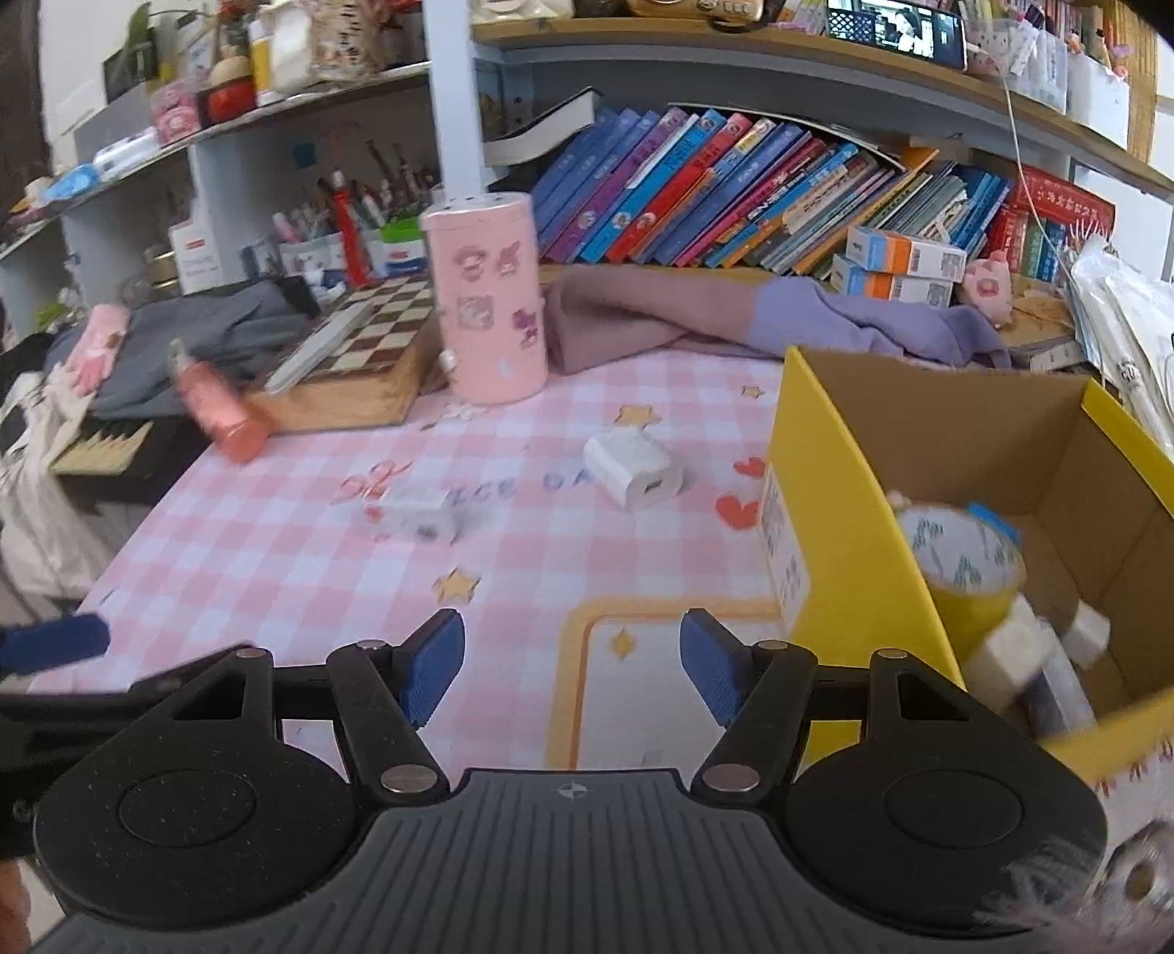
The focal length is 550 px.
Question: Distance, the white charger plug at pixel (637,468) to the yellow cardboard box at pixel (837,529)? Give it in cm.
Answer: 15.0 cm

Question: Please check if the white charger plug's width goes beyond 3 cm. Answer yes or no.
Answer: Yes

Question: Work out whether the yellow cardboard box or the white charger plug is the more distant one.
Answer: The white charger plug

